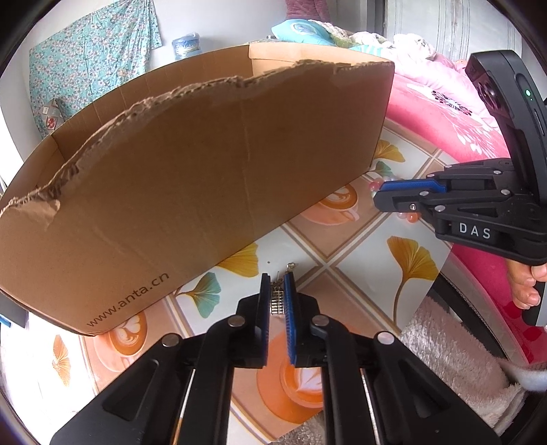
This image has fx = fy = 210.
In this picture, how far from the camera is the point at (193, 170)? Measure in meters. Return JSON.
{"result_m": 0.081}

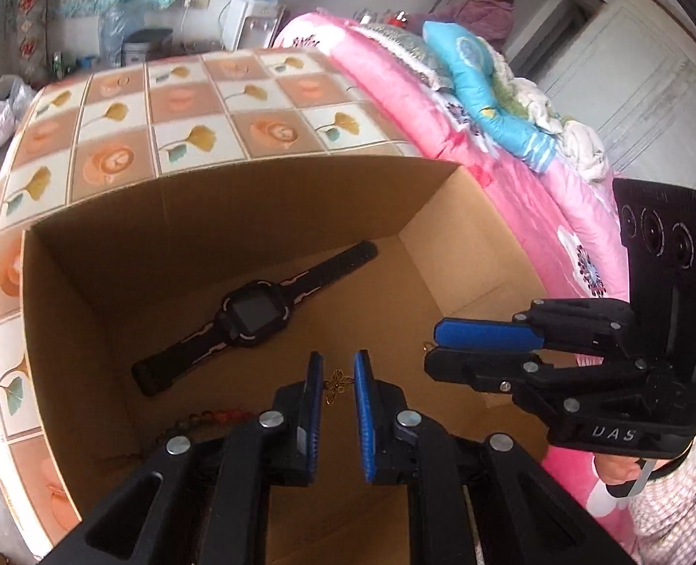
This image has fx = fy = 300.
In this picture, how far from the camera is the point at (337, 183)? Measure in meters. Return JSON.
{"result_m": 0.194}

